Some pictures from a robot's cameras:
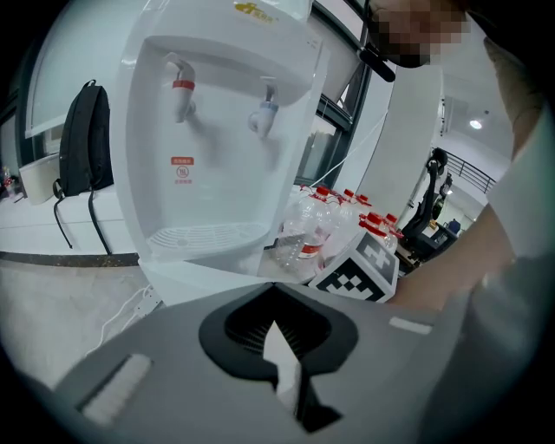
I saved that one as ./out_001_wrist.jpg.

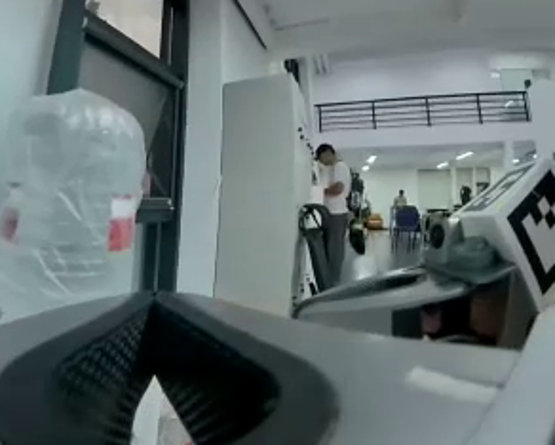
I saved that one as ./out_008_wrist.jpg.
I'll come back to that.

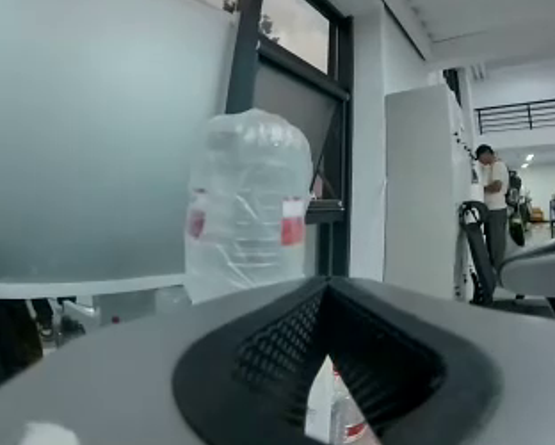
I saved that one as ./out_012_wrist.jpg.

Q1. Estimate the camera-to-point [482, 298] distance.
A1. 1411 millimetres

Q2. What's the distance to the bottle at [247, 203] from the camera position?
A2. 499 millimetres

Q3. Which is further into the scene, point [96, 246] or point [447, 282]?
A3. Point [447, 282]

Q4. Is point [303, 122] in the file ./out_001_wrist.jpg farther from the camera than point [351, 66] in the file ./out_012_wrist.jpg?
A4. No

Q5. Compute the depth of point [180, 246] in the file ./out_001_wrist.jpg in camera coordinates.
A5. 188 millimetres

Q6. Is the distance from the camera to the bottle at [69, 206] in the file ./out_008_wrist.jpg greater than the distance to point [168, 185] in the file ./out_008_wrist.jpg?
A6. No

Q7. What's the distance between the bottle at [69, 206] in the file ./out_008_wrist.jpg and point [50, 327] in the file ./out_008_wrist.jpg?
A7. 364 millimetres

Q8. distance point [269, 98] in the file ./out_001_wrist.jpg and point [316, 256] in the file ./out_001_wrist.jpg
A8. 695 millimetres

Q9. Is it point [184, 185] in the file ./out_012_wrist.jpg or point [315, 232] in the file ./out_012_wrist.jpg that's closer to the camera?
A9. Point [184, 185] in the file ./out_012_wrist.jpg

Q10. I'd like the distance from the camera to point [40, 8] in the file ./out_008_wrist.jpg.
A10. 630 millimetres

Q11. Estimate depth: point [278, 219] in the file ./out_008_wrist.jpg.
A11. 1622 millimetres

